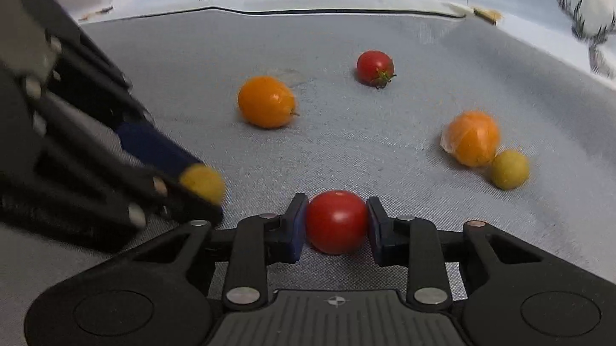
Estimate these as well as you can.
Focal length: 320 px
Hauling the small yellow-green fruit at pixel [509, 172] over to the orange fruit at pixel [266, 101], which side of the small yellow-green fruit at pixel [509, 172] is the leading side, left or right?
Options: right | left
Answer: left
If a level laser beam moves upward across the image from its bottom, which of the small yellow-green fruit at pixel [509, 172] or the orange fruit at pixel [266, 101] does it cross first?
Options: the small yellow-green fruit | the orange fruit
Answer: the small yellow-green fruit
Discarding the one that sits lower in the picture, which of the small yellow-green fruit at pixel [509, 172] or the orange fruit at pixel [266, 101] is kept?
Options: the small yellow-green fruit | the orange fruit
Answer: the orange fruit
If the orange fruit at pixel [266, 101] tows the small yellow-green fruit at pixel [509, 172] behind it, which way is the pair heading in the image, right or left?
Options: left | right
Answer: left
